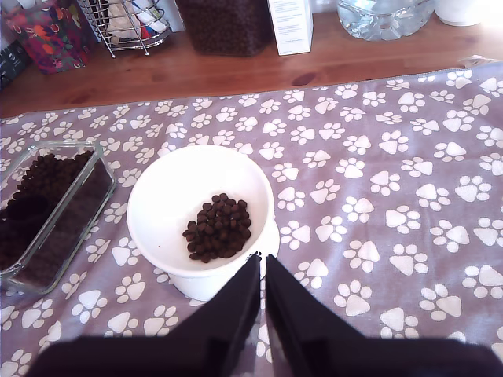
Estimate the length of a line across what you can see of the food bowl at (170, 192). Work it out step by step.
Actual size ≈ 12.8 cm
Opposite edges: (144, 256), (264, 174)
Apparent size = √((264 − 144)² + (256 − 174)²) = 145 px
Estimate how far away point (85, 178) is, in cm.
40.9
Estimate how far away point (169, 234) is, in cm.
33.9
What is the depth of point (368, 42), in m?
0.581
